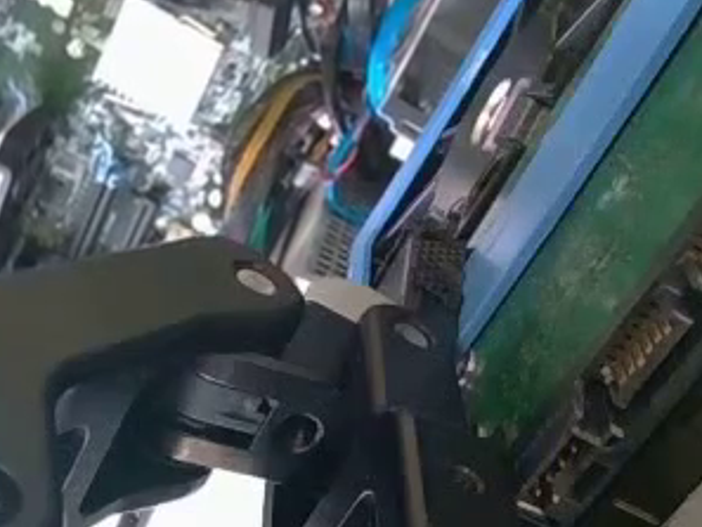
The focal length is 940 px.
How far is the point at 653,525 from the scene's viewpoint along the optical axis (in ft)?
0.337

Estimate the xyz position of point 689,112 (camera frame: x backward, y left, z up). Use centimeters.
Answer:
(-10.6, -3.9, 1.7)

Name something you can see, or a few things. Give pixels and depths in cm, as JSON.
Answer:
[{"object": "disk", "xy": [698, 197], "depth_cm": 9.8}]

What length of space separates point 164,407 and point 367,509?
25mm

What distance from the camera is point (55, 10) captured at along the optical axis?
43.3cm

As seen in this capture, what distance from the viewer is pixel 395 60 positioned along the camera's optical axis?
0.323 metres

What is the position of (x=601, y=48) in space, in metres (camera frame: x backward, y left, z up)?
(-0.132, -0.035, 0.030)

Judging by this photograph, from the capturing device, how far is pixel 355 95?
36.2cm

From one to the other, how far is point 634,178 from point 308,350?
44 mm

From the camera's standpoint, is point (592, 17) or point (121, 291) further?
point (592, 17)

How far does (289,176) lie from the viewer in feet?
1.468

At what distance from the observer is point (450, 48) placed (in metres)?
0.298

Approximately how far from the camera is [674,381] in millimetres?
97

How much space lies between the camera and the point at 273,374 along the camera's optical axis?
0.344ft

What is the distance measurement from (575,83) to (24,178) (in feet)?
1.116

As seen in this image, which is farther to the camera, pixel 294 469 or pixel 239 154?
pixel 239 154

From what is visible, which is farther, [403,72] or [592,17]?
[403,72]
